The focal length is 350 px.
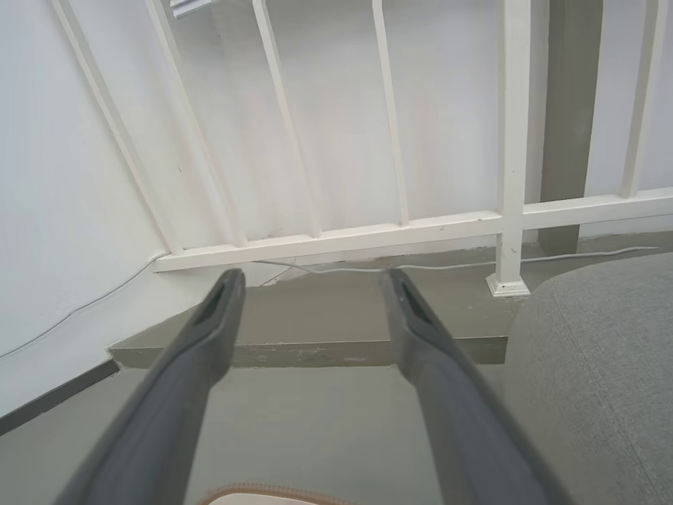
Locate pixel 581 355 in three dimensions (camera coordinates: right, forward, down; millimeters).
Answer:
(217, 320, 92)

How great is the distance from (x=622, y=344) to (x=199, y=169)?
0.882 m

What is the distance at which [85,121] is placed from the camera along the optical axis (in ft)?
2.275

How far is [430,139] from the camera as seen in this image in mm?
890

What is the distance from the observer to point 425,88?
83.3 cm

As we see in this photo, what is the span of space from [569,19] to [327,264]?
775 mm

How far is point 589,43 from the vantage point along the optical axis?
696 millimetres

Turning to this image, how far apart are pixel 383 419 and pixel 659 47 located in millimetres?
751

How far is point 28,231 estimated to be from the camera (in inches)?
26.93

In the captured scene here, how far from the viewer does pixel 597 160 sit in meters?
0.800

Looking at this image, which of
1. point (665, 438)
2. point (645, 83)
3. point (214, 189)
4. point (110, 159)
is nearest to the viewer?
point (665, 438)

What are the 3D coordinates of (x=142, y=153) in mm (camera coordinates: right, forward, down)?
(-467, 778, -240)

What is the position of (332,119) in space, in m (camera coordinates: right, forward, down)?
(-0.009, 0.892, -0.346)

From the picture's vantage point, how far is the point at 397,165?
2.240ft

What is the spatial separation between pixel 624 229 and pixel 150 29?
120.0cm

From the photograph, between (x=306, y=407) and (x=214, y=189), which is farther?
(x=214, y=189)

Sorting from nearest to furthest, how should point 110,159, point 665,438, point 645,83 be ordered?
point 665,438 → point 645,83 → point 110,159

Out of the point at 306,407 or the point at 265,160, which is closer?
the point at 306,407

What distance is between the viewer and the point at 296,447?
2.042ft

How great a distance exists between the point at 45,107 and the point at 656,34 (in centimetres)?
109.9

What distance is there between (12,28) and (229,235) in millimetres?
646

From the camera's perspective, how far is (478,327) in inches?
27.53

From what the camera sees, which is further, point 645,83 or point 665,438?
point 645,83
